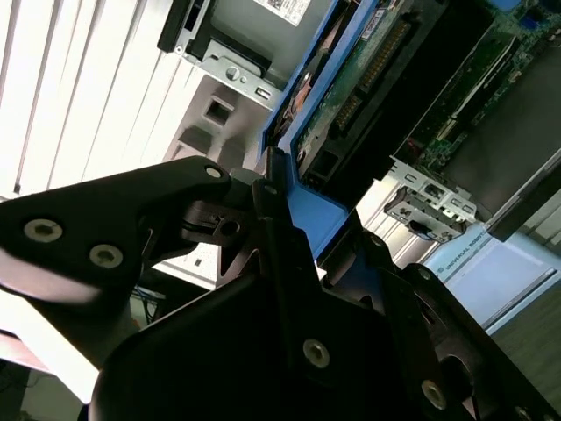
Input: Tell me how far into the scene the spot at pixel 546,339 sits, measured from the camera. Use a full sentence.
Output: The spot at pixel 546,339 has a depth from the camera of 1.945 m.
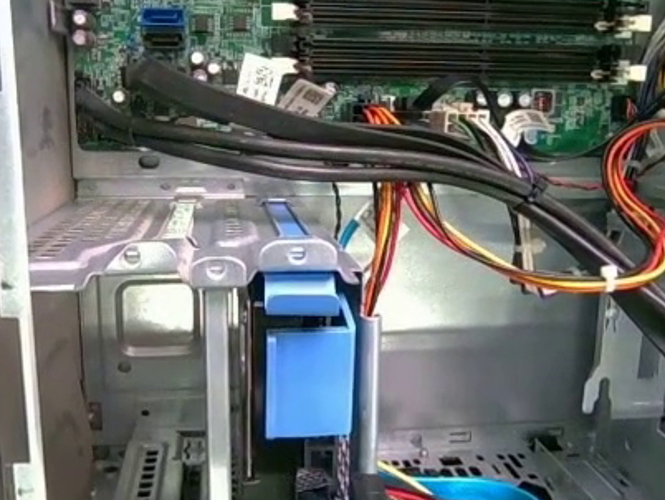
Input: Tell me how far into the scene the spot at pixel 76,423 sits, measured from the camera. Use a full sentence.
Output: The spot at pixel 76,423 has a depth from the camera of 0.271 m.
